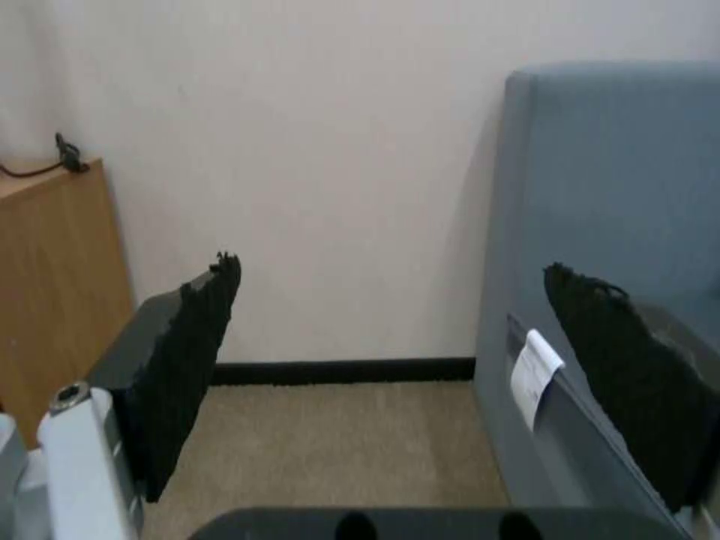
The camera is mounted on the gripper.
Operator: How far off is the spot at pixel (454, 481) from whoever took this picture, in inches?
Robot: 29.7 in.
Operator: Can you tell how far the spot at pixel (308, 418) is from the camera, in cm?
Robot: 87.7 cm.
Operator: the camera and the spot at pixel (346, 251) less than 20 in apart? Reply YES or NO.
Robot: NO.
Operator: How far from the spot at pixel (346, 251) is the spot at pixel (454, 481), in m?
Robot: 0.439 m.
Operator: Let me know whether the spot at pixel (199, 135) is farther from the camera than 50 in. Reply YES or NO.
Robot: NO.
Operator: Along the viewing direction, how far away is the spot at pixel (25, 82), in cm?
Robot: 72.9 cm.
